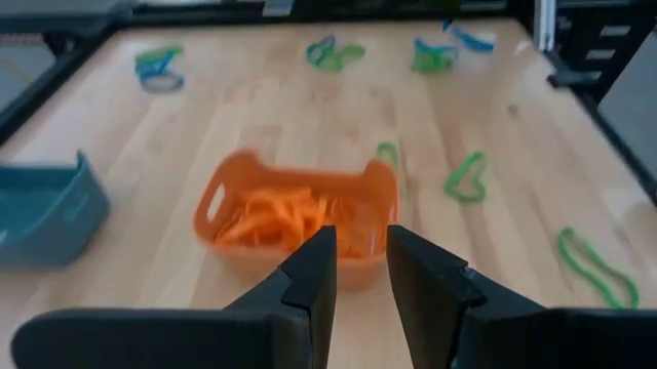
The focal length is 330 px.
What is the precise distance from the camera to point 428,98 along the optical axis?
17.02 inches

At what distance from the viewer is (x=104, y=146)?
401mm

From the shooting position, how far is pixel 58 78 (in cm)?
49.1

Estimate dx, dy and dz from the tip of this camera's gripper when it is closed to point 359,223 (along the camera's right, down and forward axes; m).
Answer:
(0.016, 0.014, 0.196)

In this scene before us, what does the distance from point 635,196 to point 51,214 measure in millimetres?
519

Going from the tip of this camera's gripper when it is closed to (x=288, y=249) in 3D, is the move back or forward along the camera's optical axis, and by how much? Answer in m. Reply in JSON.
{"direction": "forward", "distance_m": 0.154}

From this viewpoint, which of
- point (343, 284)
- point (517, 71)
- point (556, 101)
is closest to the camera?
point (343, 284)

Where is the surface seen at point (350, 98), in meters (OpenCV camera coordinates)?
(0.026, -0.117, 0.440)

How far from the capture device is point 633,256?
0.28 m

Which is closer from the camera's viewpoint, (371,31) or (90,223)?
(90,223)

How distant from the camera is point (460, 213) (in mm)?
314

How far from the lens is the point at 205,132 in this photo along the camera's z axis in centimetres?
40.9

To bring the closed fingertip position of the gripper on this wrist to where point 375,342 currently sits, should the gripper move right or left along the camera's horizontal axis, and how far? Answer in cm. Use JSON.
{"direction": "right", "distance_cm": 2.2}

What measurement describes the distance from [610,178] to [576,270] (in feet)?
0.42

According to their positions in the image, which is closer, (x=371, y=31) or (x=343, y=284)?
(x=343, y=284)

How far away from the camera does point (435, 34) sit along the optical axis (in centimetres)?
54.5

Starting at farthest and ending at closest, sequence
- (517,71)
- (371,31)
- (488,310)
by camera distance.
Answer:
1. (371,31)
2. (517,71)
3. (488,310)

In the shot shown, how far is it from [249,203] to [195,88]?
10.56 inches

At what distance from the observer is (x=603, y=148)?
36.0 centimetres

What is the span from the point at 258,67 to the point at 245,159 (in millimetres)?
259

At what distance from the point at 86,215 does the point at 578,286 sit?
1.389 feet

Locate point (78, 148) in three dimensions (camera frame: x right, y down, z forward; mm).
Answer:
(-307, -48, 400)

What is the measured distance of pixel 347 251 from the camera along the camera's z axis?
0.877ft

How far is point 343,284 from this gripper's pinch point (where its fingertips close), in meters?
0.16

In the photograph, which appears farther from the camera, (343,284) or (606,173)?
(606,173)

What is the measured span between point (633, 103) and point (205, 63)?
2078 mm

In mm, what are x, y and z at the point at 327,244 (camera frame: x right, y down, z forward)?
(-1, 15, 89)
